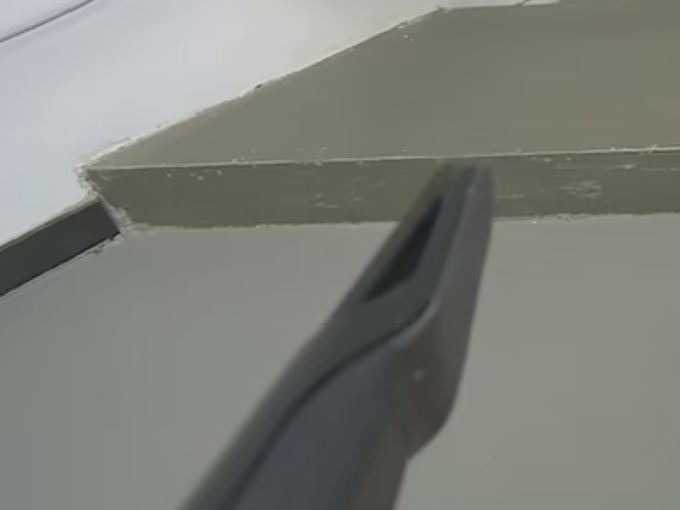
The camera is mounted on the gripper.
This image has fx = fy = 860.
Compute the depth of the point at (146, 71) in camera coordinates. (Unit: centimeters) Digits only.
85
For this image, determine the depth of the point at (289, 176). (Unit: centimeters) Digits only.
82
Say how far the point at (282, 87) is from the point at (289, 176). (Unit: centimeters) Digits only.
13
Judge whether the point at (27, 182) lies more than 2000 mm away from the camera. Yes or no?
no
